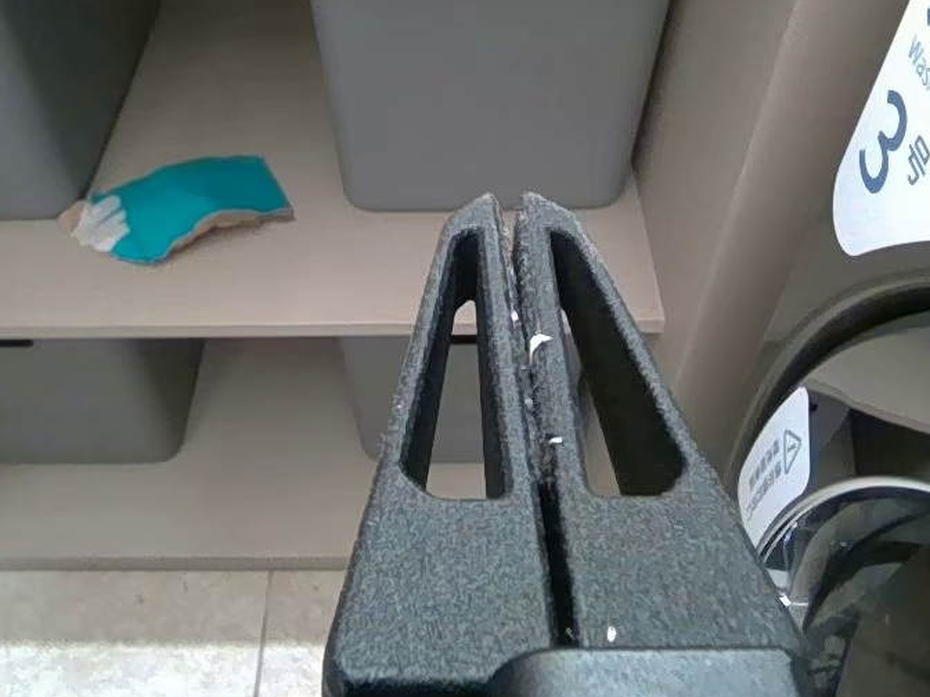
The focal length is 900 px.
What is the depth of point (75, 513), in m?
1.015
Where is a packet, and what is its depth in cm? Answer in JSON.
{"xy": [184, 208], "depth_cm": 73.1}
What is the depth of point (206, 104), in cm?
84.9
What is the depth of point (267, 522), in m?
1.005
